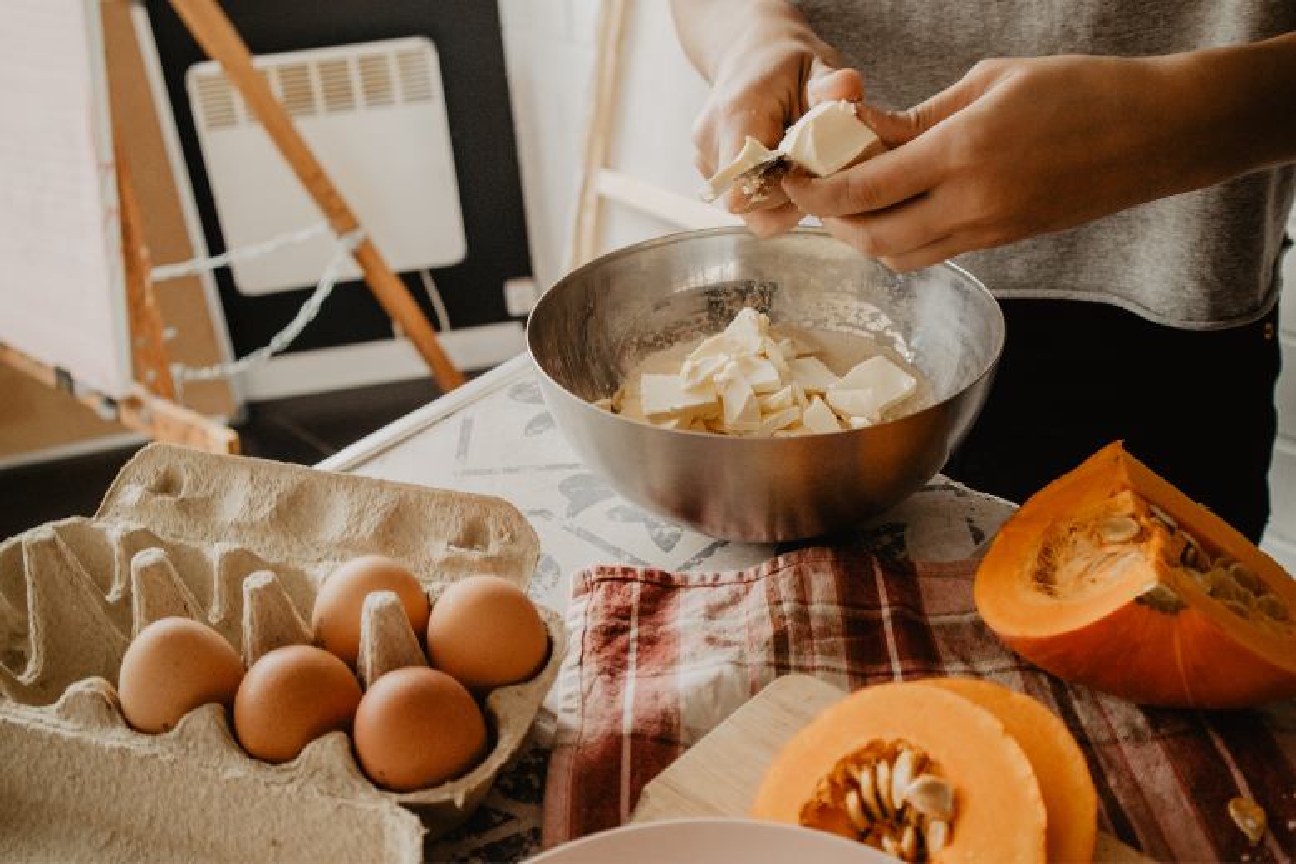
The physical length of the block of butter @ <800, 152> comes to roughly 9 cm.
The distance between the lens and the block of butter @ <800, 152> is 57 cm.
